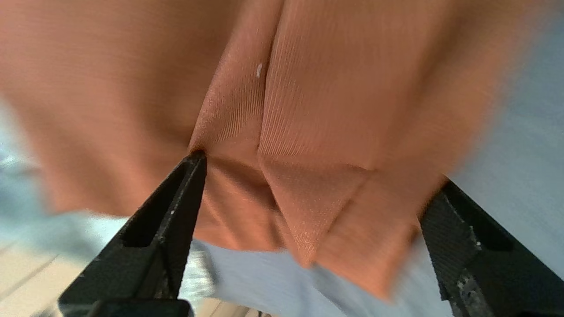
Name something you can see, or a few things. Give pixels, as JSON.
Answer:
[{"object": "brown garment", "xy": [317, 101]}]

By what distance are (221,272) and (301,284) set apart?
11.1 cm

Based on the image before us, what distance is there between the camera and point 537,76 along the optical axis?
0.305 feet

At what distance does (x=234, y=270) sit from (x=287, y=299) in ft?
0.211

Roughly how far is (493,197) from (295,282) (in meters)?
0.186

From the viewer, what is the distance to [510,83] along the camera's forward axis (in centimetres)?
9.9

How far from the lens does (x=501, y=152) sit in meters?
0.111

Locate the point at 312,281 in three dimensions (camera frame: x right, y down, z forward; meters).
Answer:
(0.026, 0.106, 0.244)

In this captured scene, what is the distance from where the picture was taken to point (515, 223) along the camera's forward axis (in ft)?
0.402

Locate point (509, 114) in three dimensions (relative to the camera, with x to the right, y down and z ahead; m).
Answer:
(0.084, -0.017, 0.104)

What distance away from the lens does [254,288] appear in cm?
30.4

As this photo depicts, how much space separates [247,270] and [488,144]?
0.793ft

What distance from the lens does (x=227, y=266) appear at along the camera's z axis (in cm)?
30.6

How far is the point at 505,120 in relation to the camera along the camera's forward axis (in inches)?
4.14

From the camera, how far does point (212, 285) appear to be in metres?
0.344
